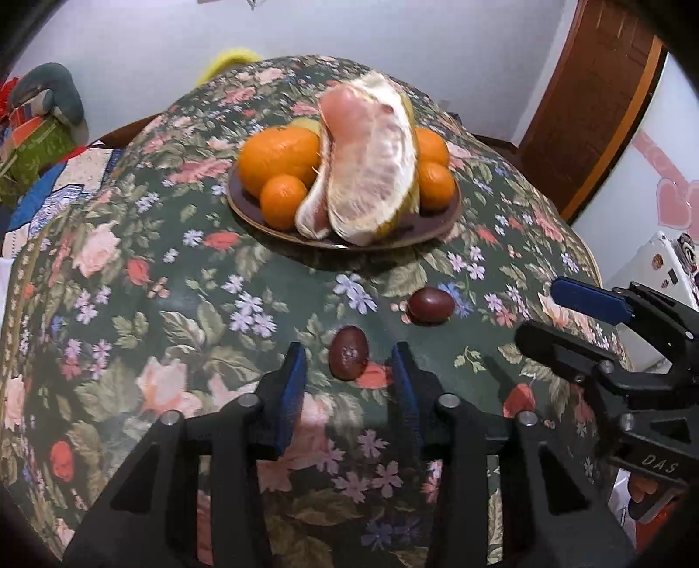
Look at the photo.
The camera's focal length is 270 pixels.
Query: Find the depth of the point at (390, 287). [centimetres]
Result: 16.4 centimetres
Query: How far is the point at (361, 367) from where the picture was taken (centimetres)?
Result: 12.2 centimetres
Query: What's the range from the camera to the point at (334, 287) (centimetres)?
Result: 15.8 centimetres
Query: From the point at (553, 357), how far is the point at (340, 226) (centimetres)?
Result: 12.3 centimetres
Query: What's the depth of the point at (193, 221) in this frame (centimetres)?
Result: 16.4 centimetres
